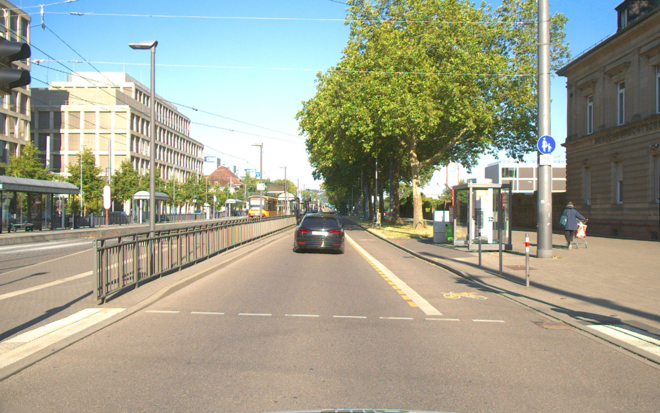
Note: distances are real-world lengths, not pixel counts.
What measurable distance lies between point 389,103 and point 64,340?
27.7 metres

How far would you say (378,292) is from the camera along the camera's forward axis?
35.0 feet

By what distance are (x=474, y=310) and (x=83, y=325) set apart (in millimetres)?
5723

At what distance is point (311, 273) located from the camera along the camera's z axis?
13.6 metres

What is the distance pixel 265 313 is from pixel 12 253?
55.3 feet

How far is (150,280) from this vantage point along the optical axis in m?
10.9

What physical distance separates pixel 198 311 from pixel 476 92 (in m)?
28.4

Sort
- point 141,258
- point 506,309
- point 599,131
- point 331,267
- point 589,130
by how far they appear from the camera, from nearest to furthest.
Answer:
point 506,309, point 141,258, point 331,267, point 599,131, point 589,130

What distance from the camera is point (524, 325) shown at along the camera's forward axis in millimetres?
7767

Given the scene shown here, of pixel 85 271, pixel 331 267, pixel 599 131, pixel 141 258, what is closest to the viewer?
pixel 141 258

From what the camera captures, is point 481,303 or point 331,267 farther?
point 331,267

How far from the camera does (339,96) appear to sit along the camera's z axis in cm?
3511

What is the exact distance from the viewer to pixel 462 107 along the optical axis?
3856cm

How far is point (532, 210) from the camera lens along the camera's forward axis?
40631 millimetres

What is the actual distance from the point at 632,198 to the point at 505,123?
49.4 feet

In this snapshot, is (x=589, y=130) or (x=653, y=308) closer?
(x=653, y=308)

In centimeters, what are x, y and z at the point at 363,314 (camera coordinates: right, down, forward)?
(43, 158, 832)

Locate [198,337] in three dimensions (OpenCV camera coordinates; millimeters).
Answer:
(-1607, 1497, 6522)

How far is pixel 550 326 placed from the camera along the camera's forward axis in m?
7.78

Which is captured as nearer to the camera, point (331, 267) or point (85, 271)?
point (85, 271)

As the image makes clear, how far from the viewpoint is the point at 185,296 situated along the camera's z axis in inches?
378

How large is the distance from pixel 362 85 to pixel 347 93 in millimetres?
2449

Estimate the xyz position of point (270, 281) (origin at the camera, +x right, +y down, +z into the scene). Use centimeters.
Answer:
(-140, 159, 1190)
